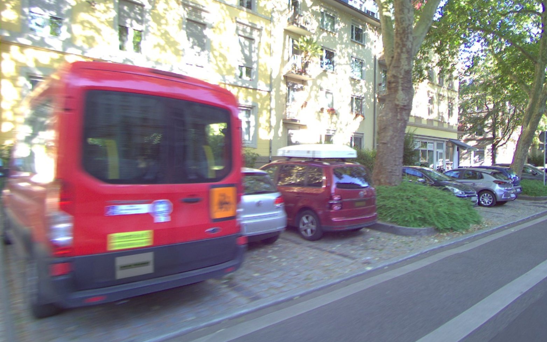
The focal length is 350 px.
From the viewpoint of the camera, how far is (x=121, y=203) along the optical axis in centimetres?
321

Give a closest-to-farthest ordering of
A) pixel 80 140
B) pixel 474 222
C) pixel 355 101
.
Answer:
1. pixel 80 140
2. pixel 474 222
3. pixel 355 101

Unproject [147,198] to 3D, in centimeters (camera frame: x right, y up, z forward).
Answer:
(-118, -25, 334)

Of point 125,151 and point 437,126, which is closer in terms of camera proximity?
point 125,151

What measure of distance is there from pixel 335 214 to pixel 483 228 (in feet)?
15.4

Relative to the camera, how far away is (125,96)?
3.19 m

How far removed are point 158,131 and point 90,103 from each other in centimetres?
61

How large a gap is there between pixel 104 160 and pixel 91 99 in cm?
52

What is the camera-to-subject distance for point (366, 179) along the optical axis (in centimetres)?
772

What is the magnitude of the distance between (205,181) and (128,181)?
2.62 ft

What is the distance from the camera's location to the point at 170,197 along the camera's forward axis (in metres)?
3.50

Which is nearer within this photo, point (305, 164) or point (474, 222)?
point (305, 164)

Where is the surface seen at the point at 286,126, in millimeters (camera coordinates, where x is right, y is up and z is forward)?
(837, 2664, 21625)

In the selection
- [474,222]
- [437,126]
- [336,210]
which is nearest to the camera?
[336,210]

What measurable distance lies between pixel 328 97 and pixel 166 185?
887 inches

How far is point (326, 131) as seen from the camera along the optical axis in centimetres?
2426

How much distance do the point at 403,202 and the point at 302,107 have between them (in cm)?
1459

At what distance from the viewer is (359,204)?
715cm

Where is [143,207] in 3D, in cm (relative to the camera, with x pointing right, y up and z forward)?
(-122, -33, 333)

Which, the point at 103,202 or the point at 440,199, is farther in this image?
the point at 440,199

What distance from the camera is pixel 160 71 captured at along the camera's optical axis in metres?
3.58

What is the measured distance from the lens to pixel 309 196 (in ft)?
24.0

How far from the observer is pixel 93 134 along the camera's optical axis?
120 inches
